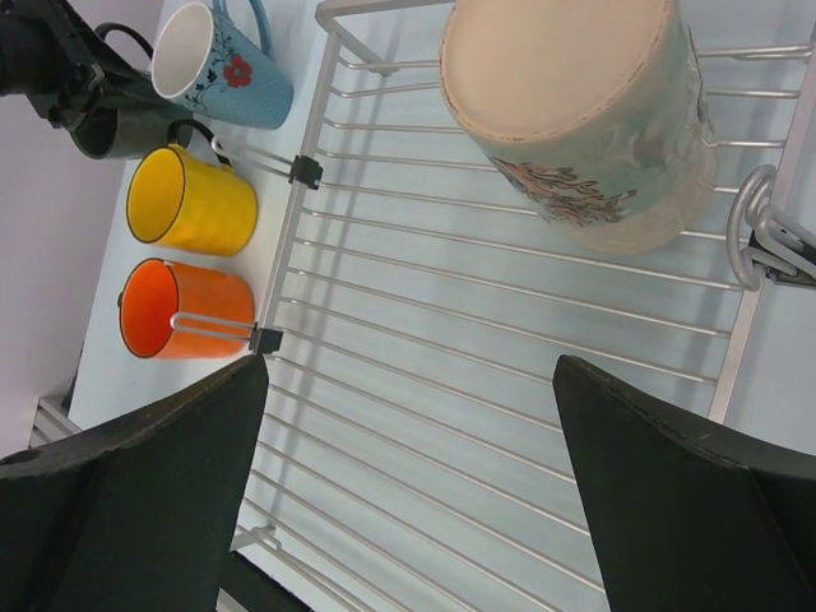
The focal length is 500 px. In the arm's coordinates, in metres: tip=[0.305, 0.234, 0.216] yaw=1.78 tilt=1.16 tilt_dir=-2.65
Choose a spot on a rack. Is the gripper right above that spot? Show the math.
Rack: at (412, 487)
Spot straight below the gripper: (582, 384)
Offset right in the picture ≈ -0.127 m
Offset up in the picture ≈ -0.071 m
Picture right, in the arm's axes = (cos(yaw), sin(yaw)) = (cos(1.78), sin(1.78)) = (-0.208, 0.978)
Picture up, in the arm's axes = (-sin(yaw), cos(yaw)) = (-0.978, -0.208)
Move = offset right × picture right + offset up × picture up = -0.127 × (-0.208, 0.978) + (-0.071) × (-0.978, -0.208) = (0.096, -0.109) m
New position = tip + move = (0.305, 0.234) + (0.096, -0.109) = (0.401, 0.125) m
Length of the move = √(0.096² + (-0.109)²) = 0.145 m
Lined up (within 0.02 m)? 0.145 ≥ 0.02, so no
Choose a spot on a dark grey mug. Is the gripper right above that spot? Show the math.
Dark grey mug: at (129, 133)
Spot straight below the gripper: (582, 384)
Offset right in the picture ≈ -0.360 m
Offset up in the picture ≈ 0.233 m
Picture right, in the arm's axes = (cos(yaw), sin(yaw)) = (cos(1.78), sin(1.78)) = (-0.208, 0.978)
Picture up, in the arm's axes = (-sin(yaw), cos(yaw)) = (-0.978, -0.208)
Move = offset right × picture right + offset up × picture up = -0.360 × (-0.208, 0.978) + 0.233 × (-0.978, -0.208) = (-0.153, -0.401) m
New position = tip + move = (0.305, 0.234) + (-0.153, -0.401) = (0.152, -0.167) m
Length of the move = √((-0.153)² + (-0.401)²) = 0.429 m
Lined up (within 0.02 m)? 0.429 ≥ 0.02, so no
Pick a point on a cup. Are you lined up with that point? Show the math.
Cup: at (211, 70)
Spot straight below the gripper: (582, 384)
Offset right in the picture ≈ -0.241 m
Offset up in the picture ≈ 0.250 m
Picture right, in the arm's axes = (cos(yaw), sin(yaw)) = (cos(1.78), sin(1.78)) = (-0.208, 0.978)
Picture up, in the arm's axes = (-sin(yaw), cos(yaw)) = (-0.978, -0.208)
Move = offset right × picture right + offset up × picture up = -0.241 × (-0.208, 0.978) + 0.250 × (-0.978, -0.208) = (-0.194, -0.288) m
New position = tip + move = (0.305, 0.234) + (-0.194, -0.288) = (0.111, -0.054) m
Length of the move = √((-0.194)² + (-0.288)²) = 0.347 m
Lined up (within 0.02 m)? 0.347 ≥ 0.02, so no
